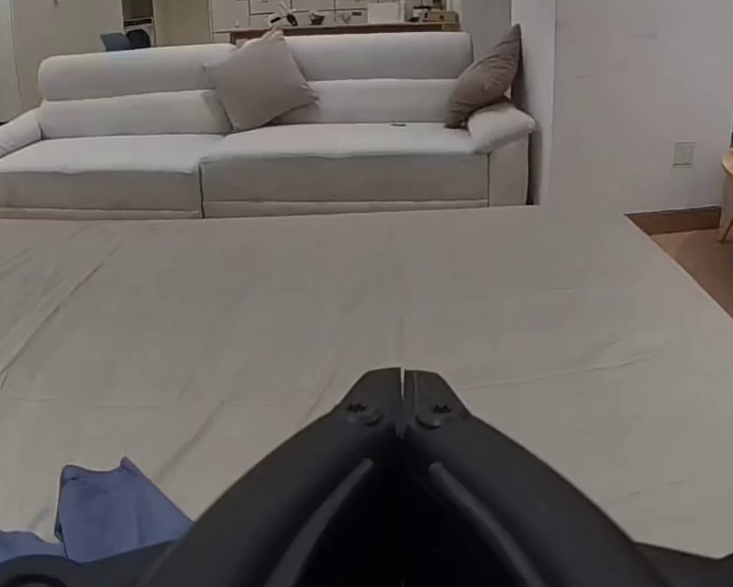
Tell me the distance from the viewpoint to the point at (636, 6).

Roughly 59.1 in.

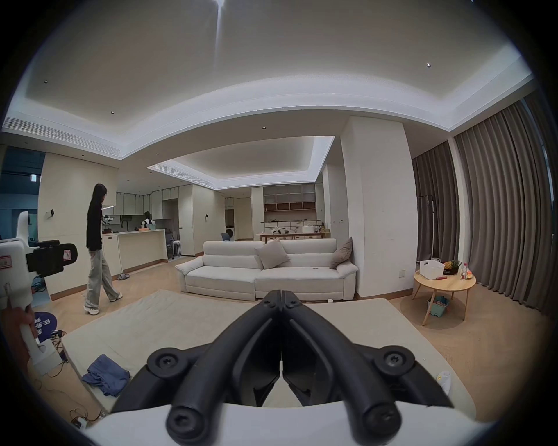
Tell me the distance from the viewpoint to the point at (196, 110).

Roughly 70.7 in.

